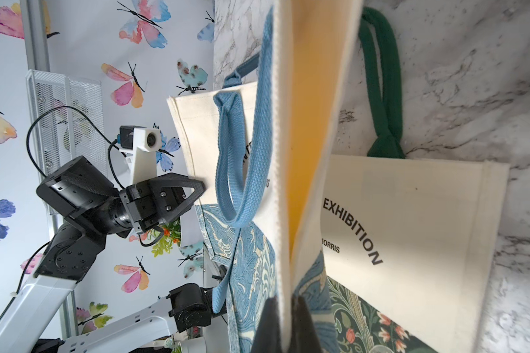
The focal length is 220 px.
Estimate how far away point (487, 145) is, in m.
0.160
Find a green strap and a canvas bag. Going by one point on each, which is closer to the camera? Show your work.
Green strap: at (385, 106), depth ≈ 21.2 cm
Canvas bag: at (293, 277), depth ≈ 8.1 cm
Compare the depths: 8.1 < 21.2
Closer to the camera: canvas bag
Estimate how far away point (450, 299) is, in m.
0.183
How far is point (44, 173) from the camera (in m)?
0.525
